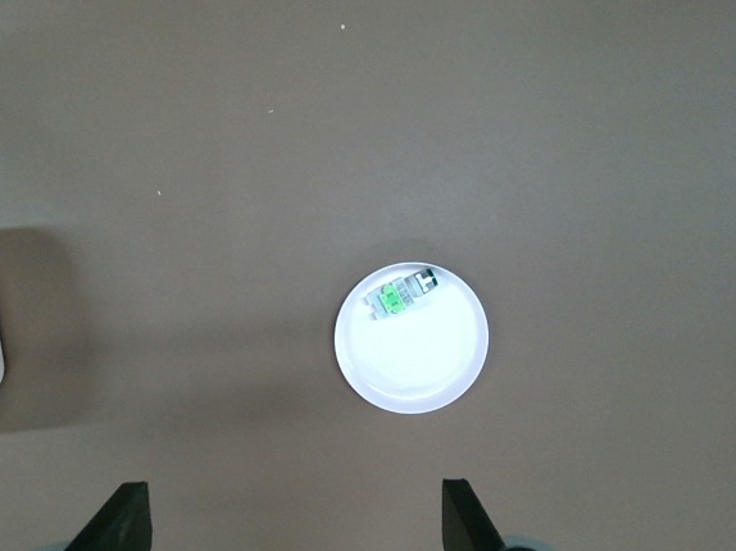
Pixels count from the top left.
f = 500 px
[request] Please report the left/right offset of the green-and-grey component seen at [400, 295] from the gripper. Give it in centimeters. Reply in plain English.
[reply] In the left-right direction, the green-and-grey component seen at [400, 295] is displaced from the claw by 9.9cm to the right.
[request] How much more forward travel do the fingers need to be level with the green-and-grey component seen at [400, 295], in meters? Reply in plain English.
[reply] The remaining forward travel before the fingers are even with the green-and-grey component seen at [400, 295] is 0.419m.
